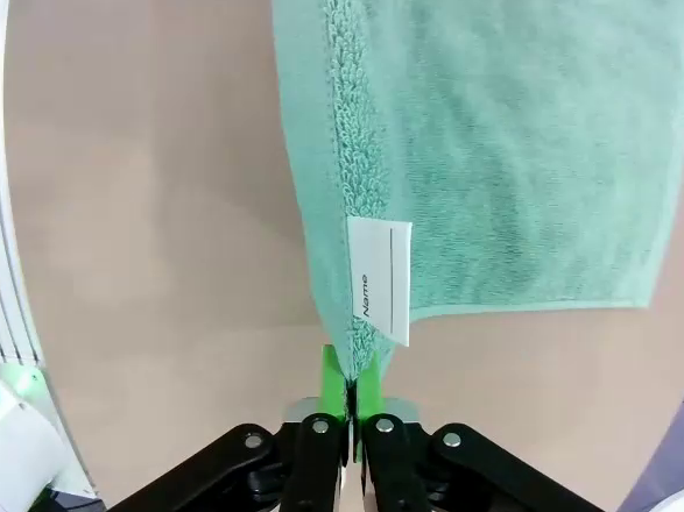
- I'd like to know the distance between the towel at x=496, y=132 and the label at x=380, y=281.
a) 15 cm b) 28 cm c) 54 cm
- a
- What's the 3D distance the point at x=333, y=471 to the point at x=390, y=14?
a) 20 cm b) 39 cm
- a
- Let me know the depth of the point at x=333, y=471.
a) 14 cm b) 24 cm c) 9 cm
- c
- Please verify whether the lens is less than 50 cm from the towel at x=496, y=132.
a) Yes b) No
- a
